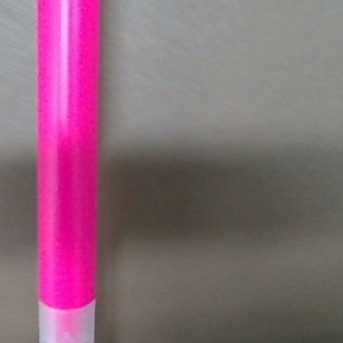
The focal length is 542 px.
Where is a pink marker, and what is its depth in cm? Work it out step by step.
Position in the image: (67, 143)
Edges: (38, 169), (96, 169)
Size in the image = 96 - 38 = 58 px
Actual size ≈ 1.4 cm
Distance from the camera = focal length · actual size / size in the image = 542 · 1.4 / 58 = 13.1 cm
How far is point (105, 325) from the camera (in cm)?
16.4
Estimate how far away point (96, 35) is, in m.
0.124
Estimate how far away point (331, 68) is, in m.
0.145
